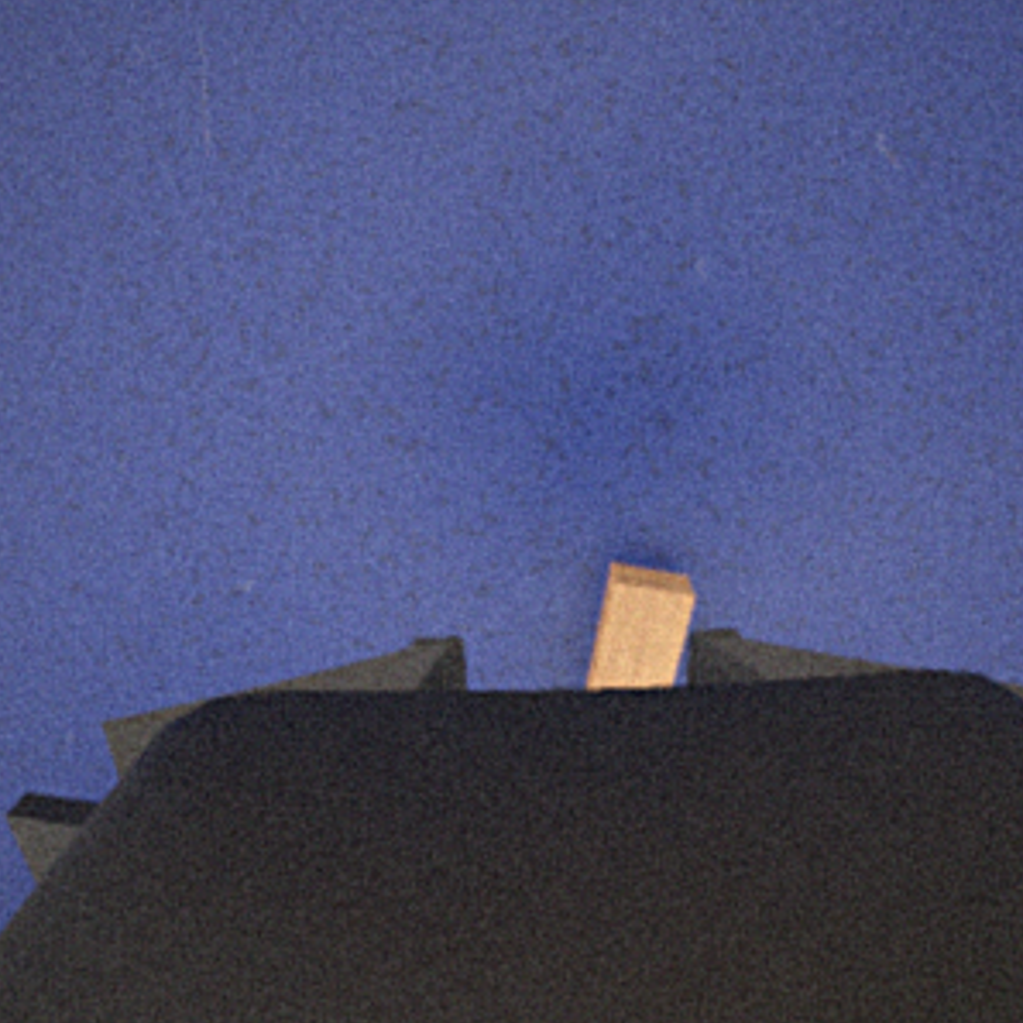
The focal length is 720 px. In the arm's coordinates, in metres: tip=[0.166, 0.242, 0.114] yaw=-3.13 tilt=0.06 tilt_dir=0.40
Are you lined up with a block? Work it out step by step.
Block: pixel (640, 629)
Where the gripper would land: (578, 548)
Gap right in the image ≈ 0.015 m
Gap up in the image ≈ -0.015 m
Image right, in the arm's axes = (cos(yaw), sin(yaw)) = (cos(-3.13), sin(-3.13)) = (-1.000, -0.012)
Image up, in the arm's axes = (-sin(yaw), cos(yaw)) = (0.012, -1.000)
Move = gap right × image right + gap up × image up = 0.015 × (-1.000, -0.012) + (-0.015) × (0.012, -1.000) = (-0.015, 0.015) m
New position = tip + move = (0.166, 0.242) + (-0.015, 0.015) = (0.151, 0.257) m
Length of the move = √((-0.015)² + 0.015²) = 0.021 m
Lined up (within 0.02 m)? 0.021 ≥ 0.02, so no
